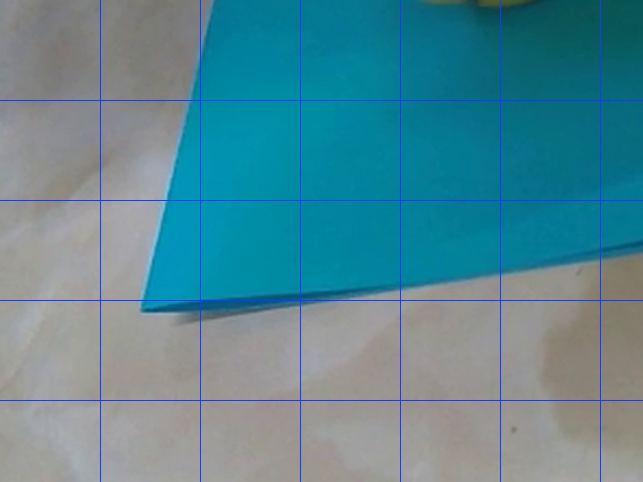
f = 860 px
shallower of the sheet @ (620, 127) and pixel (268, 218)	The sheet @ (620, 127).
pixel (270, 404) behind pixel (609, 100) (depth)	2.1 centimeters.
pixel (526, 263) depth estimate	7.6 centimeters.
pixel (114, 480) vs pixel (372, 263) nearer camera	Pixel (372, 263).
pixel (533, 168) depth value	7.8 centimeters.
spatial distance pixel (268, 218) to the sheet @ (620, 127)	4.5 centimeters.
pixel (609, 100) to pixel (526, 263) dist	1.7 centimeters.
